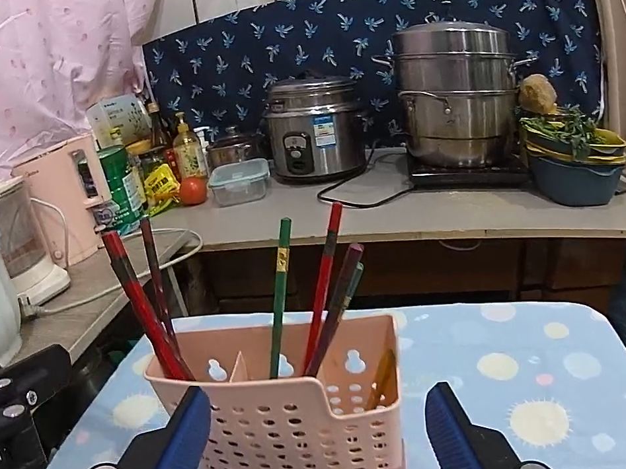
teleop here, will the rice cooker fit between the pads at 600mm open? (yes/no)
Yes
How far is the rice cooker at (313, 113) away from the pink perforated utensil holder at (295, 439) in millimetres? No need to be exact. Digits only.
810
